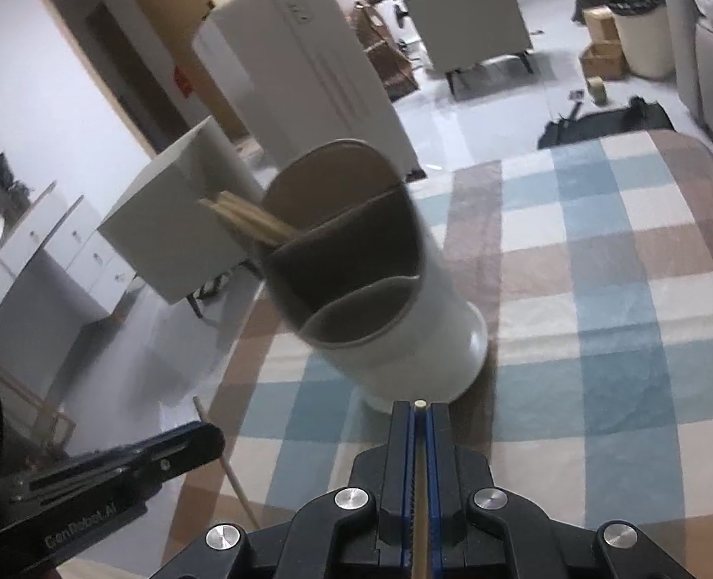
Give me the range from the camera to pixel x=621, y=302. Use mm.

273

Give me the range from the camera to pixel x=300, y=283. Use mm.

286

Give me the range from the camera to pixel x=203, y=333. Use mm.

1264

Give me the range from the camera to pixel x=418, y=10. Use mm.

1356

